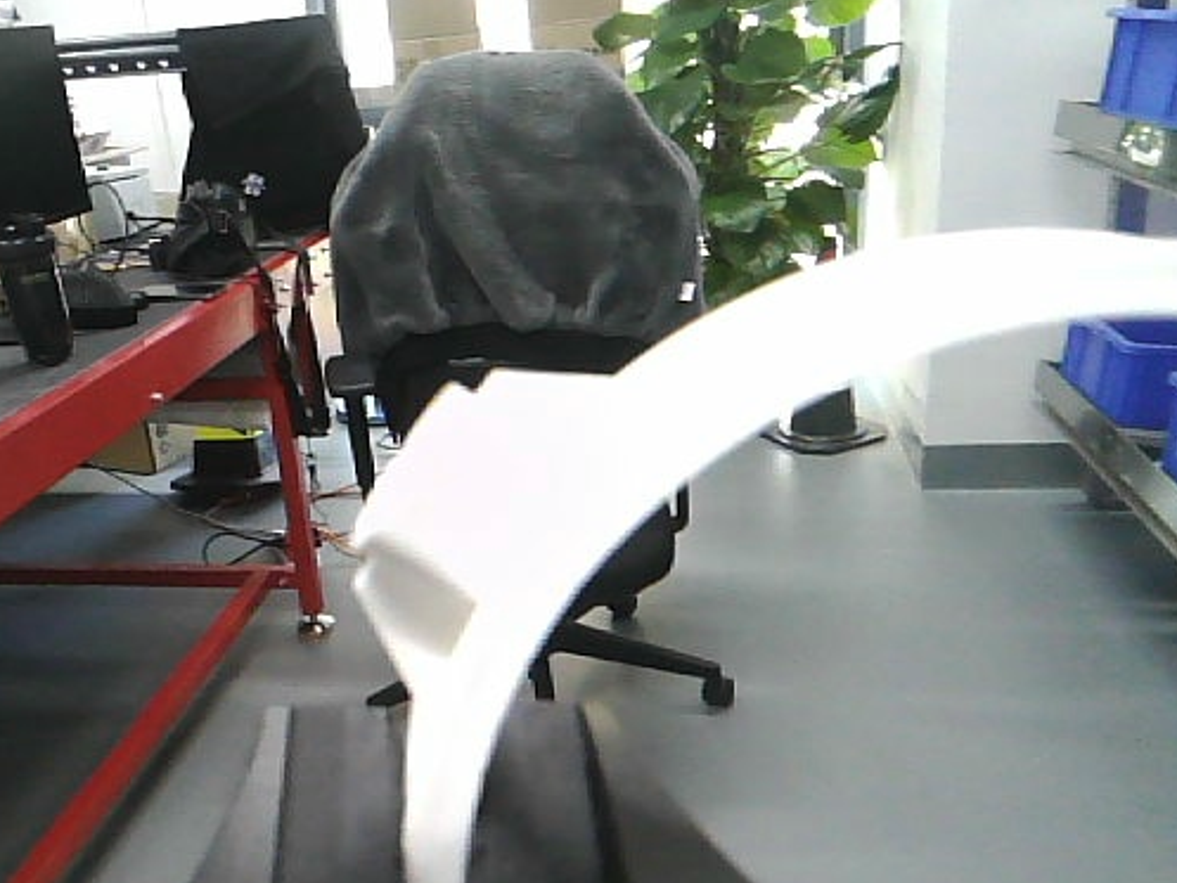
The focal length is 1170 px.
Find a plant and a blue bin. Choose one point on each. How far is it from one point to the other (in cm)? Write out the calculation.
Plant: at (747, 79), depth ≈ 281.6 cm
Blue bin: at (1147, 86), depth ≈ 184.9 cm
Gap in the image plane ≈ 49.5 cm
Depth gap = 281.6 − 184.9 = 96.7 cm
Total distance = √(gap in the image plane² + depth gap²) = √(49.5² + 96.7²) = 108.6 cm
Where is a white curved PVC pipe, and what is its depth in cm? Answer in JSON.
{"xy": [467, 576], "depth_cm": 9.4}
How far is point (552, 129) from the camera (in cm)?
200.7
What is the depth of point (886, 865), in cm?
162.4
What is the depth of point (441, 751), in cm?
8.9
